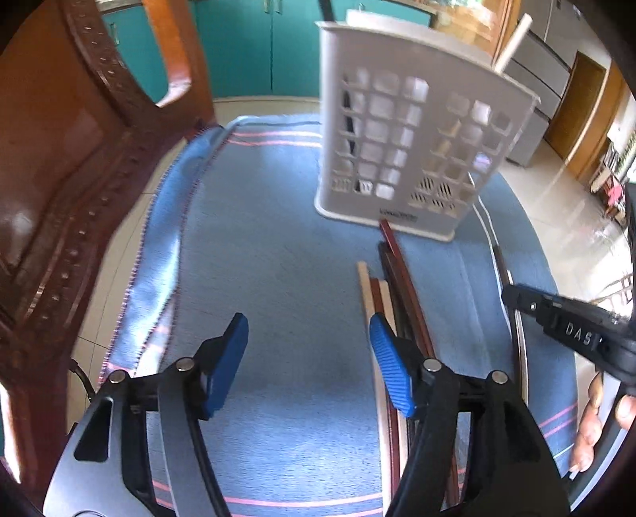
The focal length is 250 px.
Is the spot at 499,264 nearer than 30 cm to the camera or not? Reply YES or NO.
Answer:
YES.
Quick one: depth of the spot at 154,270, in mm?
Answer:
It's roughly 173 mm from the lens.
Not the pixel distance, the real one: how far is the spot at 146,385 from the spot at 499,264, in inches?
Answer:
Approximately 11 in.
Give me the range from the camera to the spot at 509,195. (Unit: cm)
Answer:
Around 24 cm.
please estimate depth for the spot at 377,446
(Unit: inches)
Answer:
About 5 in from the camera.
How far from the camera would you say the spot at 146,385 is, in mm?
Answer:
Approximately 63 mm.
